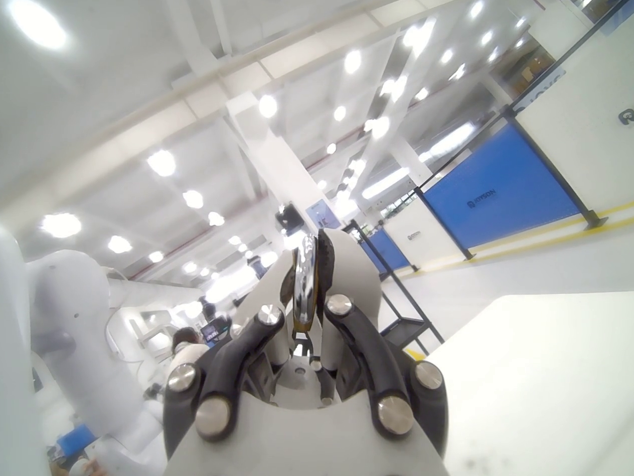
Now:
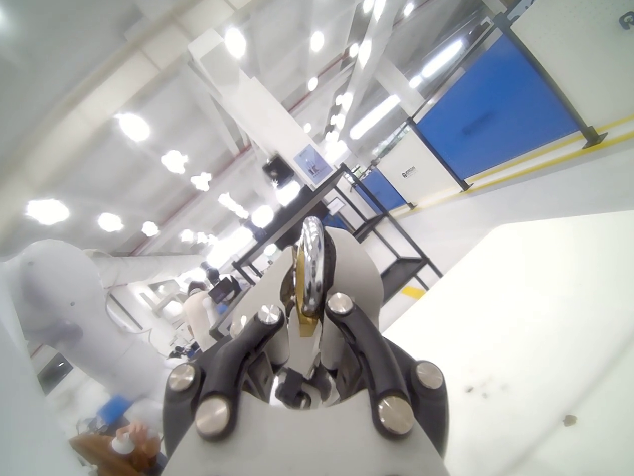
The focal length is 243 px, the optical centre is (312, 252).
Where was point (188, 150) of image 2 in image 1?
[209, 190]
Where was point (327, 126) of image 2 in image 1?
[340, 185]
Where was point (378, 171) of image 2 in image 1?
[385, 231]
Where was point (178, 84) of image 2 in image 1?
[212, 132]
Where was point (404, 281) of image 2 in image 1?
[404, 343]
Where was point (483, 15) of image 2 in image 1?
[490, 105]
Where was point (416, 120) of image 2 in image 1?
[423, 189]
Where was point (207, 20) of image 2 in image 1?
[247, 84]
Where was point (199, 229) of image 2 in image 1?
[204, 263]
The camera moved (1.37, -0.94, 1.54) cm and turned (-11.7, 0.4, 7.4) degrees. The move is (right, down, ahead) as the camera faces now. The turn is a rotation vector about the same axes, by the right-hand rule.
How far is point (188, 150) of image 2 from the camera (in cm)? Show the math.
In image 1: (209, 190)
Lens distortion: small
With the camera's turn undone = (209, 190) rotated by (11.7, -0.4, -7.4) degrees = (188, 149)
Disparity in y = 149 − 150 = -1 px, too small to triangulate
Estimated depth ≈ 508.6 cm
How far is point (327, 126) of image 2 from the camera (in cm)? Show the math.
In image 1: (340, 185)
Lens distortion: small
With the camera's turn undone = (340, 185) rotated by (11.7, -0.4, -7.4) degrees = (328, 124)
Disparity in y = 124 − 126 = -2 px, too small to triangulate
Estimated depth ≈ 651.4 cm
